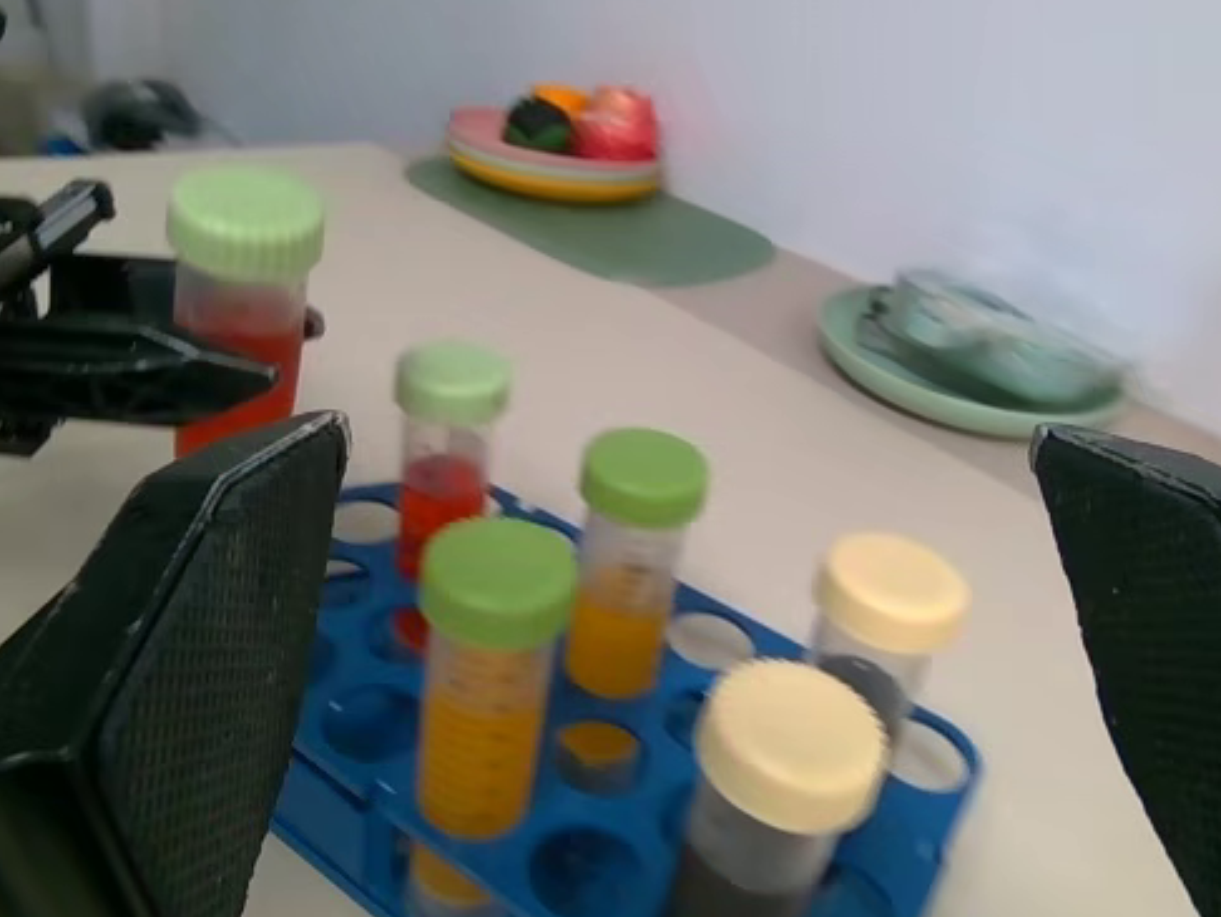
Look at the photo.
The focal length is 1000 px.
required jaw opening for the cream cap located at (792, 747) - 35 millimeters
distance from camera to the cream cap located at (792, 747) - 185 millimeters
